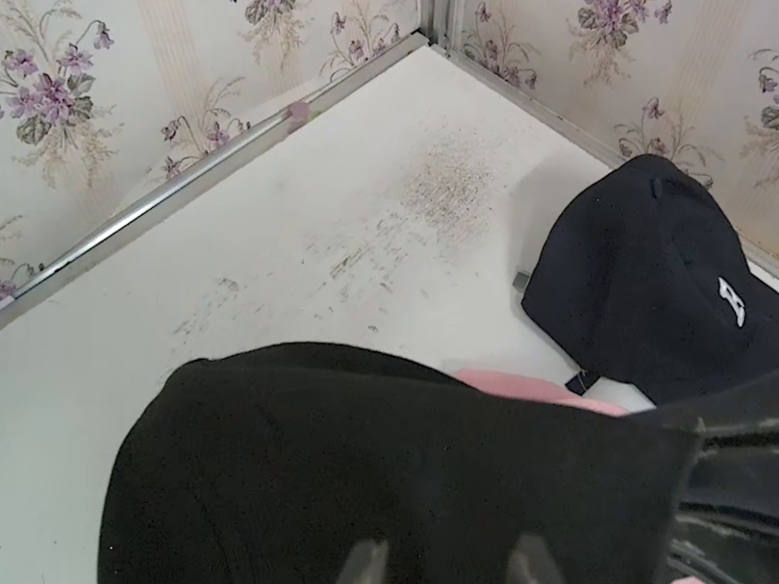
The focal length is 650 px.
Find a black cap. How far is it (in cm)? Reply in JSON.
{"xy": [651, 301], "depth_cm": 49.2}
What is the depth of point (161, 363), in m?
0.515
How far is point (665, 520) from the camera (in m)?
0.115
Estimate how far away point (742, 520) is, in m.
0.123
